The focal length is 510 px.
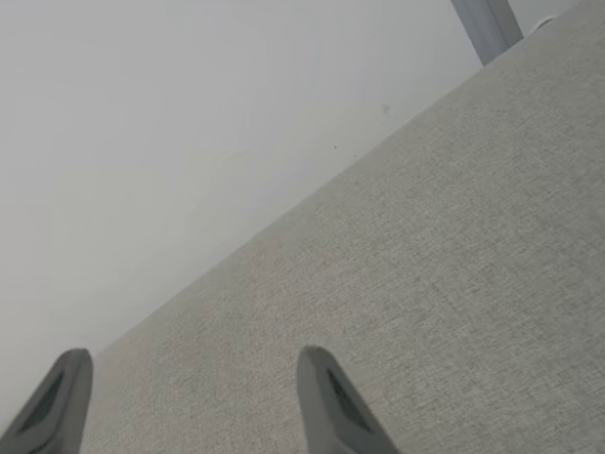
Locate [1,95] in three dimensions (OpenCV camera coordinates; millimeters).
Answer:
(-314, -142, 491)

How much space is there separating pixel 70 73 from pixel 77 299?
28.3cm

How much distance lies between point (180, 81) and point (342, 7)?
17.7cm

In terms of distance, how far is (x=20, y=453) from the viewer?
7.2cm

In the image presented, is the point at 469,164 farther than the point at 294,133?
No

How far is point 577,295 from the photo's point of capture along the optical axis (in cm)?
23.1

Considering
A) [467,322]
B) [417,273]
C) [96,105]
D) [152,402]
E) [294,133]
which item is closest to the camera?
[467,322]

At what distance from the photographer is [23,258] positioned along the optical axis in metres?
0.571

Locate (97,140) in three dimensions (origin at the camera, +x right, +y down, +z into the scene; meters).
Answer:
(-0.225, -0.097, 0.538)

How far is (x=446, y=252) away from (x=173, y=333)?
0.714 ft

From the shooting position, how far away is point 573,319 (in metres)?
0.224

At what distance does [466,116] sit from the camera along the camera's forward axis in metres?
0.395

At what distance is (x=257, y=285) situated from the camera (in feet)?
1.226

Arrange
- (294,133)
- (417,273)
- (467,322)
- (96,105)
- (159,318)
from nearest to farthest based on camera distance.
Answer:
(467,322) < (417,273) < (159,318) < (96,105) < (294,133)

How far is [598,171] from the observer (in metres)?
0.280

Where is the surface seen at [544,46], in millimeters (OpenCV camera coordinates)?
(166, -126, 414)

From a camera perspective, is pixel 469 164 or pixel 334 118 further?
pixel 334 118

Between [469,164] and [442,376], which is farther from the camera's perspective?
[469,164]

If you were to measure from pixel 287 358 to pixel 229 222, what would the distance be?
34.3 cm

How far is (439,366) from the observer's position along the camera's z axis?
239mm

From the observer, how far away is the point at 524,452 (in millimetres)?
197

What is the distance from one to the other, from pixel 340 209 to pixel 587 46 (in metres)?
0.185

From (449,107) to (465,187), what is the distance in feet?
0.386
